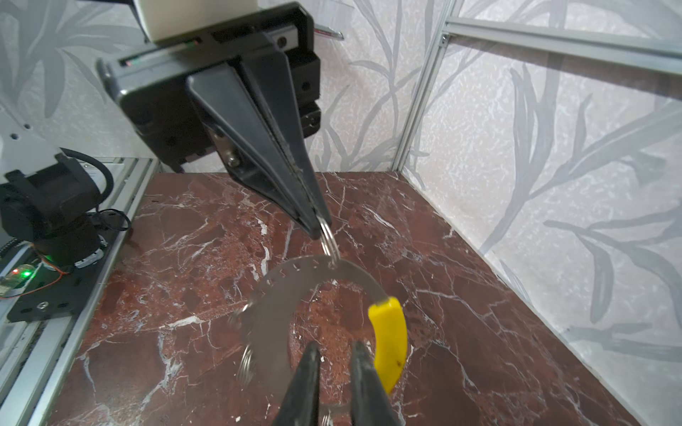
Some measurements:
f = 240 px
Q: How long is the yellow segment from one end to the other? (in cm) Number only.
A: 4
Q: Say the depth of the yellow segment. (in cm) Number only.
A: 12
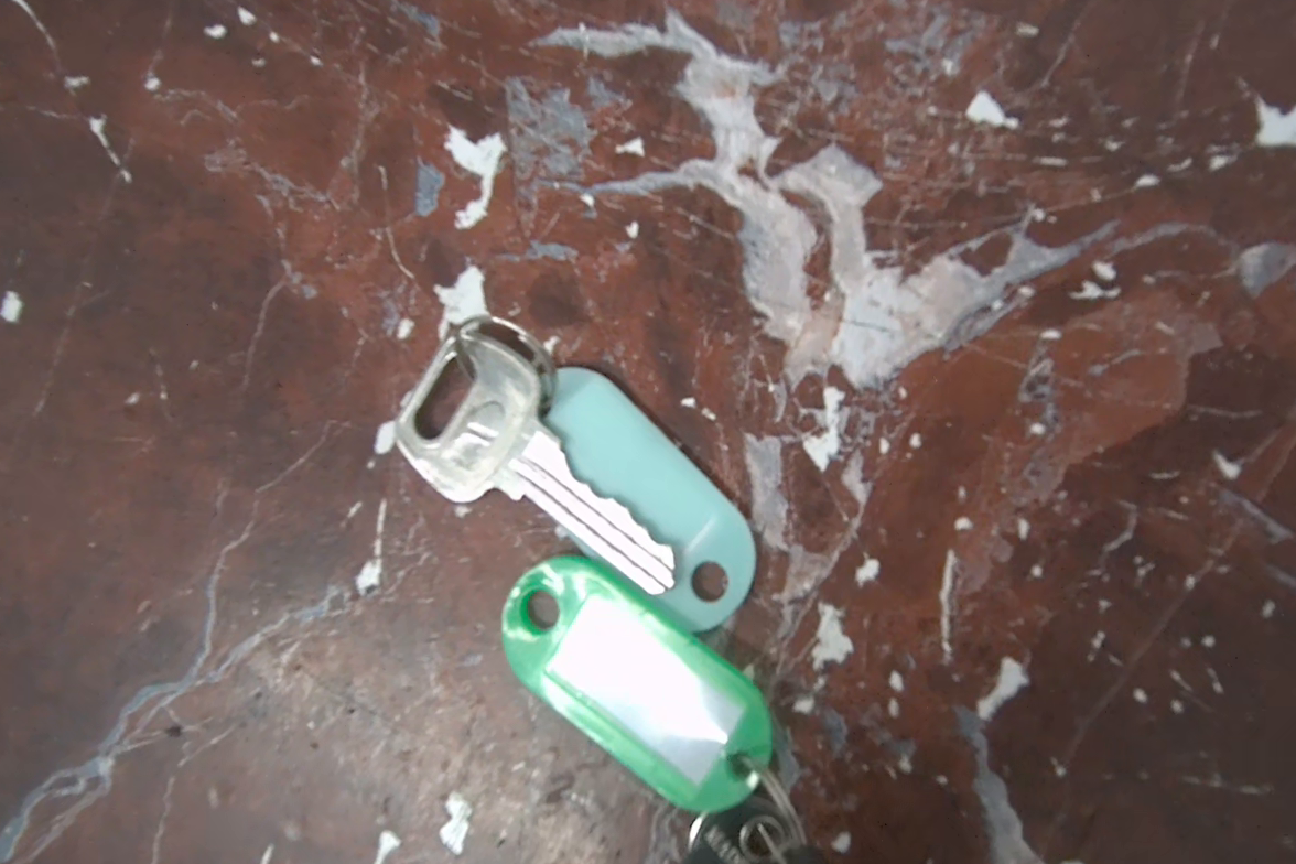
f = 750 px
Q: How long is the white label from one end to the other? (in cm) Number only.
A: 3
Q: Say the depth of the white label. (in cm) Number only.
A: 12
